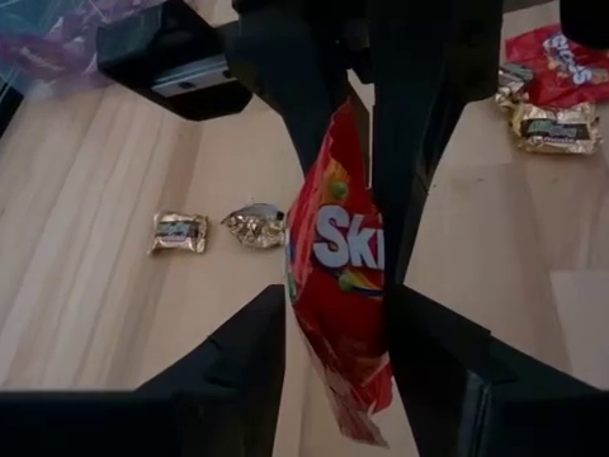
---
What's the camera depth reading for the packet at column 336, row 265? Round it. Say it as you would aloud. Four inches.
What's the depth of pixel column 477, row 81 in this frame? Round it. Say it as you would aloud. Five inches.
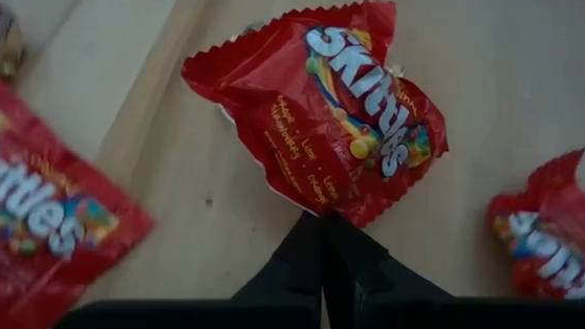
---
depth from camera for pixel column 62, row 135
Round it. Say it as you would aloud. Five inches.
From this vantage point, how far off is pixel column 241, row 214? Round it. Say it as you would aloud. Five inches.
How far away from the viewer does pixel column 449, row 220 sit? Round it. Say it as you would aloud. Five inches.
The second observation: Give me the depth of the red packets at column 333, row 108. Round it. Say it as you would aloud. Four inches.
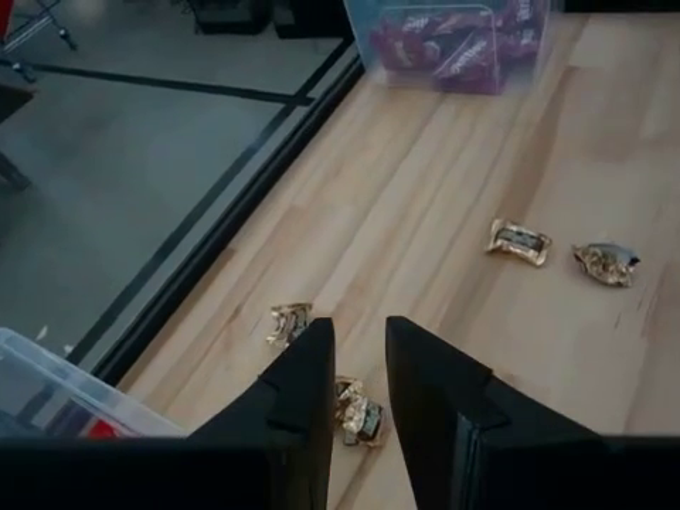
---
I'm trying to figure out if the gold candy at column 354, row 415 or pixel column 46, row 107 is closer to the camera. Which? The gold candy at column 354, row 415.
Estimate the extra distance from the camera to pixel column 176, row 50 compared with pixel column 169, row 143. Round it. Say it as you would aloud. Twenty-six inches.
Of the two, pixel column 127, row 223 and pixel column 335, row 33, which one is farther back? Pixel column 335, row 33.
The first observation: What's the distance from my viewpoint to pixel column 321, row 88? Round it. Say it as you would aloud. Four inches.
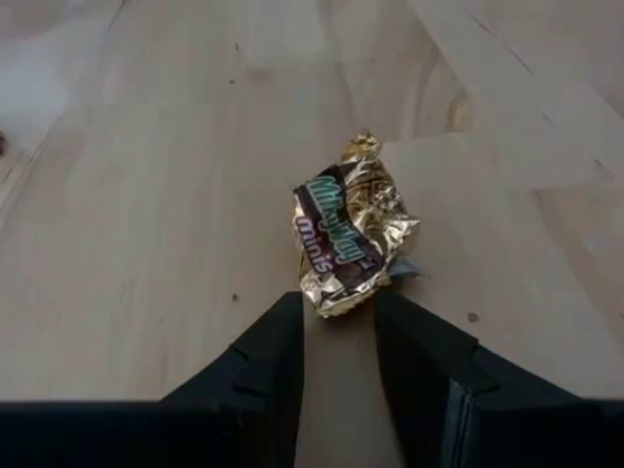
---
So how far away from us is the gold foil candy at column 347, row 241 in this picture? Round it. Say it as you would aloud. Four inches.
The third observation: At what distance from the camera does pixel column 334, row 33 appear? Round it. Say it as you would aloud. One hundred inches.
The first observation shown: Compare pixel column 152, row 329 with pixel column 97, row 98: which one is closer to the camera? Pixel column 152, row 329.
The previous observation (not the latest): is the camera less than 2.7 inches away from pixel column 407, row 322 Nope.
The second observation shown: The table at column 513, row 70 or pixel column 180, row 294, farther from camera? The table at column 513, row 70.
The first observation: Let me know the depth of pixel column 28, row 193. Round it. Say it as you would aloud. Sixteen inches.
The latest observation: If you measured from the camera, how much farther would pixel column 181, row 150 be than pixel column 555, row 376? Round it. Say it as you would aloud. Three inches.
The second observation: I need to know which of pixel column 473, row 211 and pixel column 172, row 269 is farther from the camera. Pixel column 473, row 211.
